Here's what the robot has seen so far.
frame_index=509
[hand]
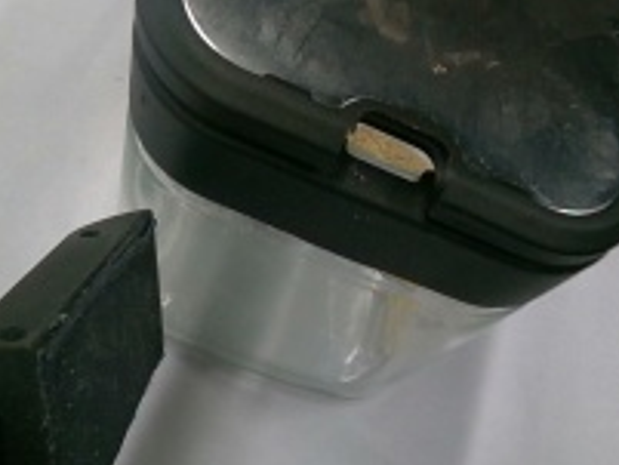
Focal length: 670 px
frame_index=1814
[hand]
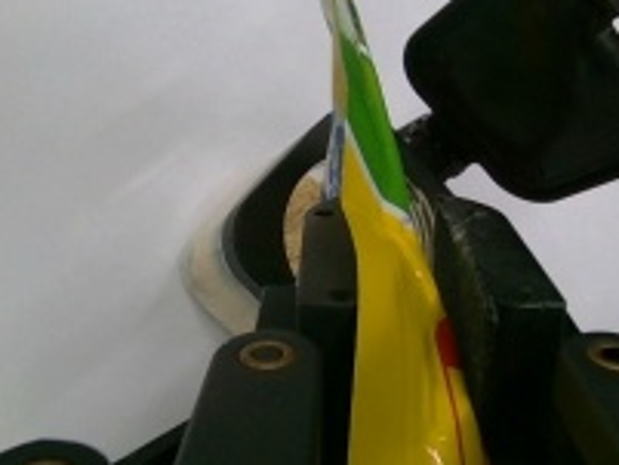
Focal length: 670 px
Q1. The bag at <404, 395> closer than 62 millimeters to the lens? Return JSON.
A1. {"estimate": false}

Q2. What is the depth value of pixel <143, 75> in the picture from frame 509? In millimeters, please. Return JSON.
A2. {"estimate_mm": 87}

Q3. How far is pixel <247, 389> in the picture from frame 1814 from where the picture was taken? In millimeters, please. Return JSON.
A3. {"estimate_mm": 69}

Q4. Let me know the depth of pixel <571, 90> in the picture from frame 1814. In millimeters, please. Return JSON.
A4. {"estimate_mm": 189}

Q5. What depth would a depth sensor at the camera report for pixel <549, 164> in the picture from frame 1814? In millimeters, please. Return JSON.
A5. {"estimate_mm": 212}

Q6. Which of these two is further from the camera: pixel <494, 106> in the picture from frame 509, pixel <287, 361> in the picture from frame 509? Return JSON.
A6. {"estimate": "pixel <287, 361> in the picture from frame 509"}

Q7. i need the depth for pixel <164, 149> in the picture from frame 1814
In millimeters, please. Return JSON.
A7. {"estimate_mm": 283}

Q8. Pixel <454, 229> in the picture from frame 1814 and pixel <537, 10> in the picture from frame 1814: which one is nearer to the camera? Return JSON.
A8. {"estimate": "pixel <454, 229> in the picture from frame 1814"}

